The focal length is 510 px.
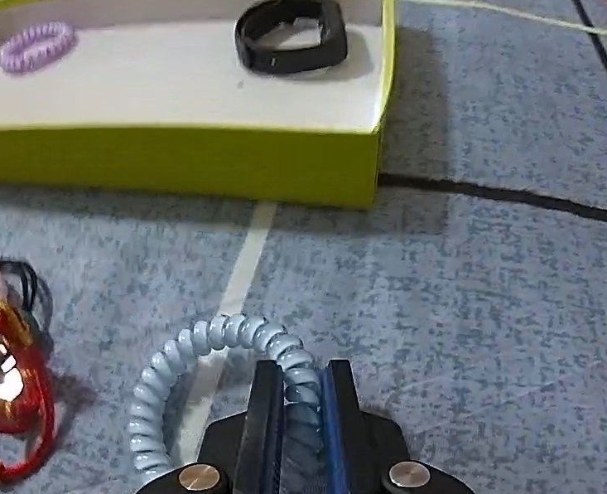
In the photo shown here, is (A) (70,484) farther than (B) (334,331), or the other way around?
(B) (334,331)

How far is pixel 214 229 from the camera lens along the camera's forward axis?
172 millimetres

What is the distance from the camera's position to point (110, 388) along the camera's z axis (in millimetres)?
136

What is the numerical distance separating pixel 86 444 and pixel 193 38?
0.21 metres

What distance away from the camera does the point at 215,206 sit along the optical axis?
17.8 cm

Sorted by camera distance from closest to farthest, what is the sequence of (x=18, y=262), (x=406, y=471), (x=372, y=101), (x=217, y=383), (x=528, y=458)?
(x=406, y=471), (x=528, y=458), (x=217, y=383), (x=18, y=262), (x=372, y=101)

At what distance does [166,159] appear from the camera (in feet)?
0.55

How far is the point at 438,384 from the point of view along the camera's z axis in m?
0.13

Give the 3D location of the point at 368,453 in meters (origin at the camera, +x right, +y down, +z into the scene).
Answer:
(0.012, 0.037, 0.086)

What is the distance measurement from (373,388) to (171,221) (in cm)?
9.0

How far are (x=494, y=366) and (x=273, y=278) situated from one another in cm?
7.2

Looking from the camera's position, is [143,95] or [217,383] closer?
[217,383]

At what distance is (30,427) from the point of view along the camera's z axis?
4.98 inches

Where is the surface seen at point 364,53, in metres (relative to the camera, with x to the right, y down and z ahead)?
(0.031, -0.096, 0.240)

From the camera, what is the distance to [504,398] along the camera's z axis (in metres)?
0.13

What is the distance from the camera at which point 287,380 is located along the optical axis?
124 mm

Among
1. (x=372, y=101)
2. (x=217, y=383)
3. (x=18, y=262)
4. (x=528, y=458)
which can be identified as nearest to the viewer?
(x=528, y=458)

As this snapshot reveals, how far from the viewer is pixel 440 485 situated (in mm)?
75

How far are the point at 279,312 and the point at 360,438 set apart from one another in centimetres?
6.5

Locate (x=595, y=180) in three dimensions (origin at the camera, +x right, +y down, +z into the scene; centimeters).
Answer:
(11.7, -2.7, 17.9)

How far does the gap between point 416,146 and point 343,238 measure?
0.06 meters

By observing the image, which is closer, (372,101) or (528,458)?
(528,458)

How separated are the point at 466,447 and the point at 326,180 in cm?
9.2
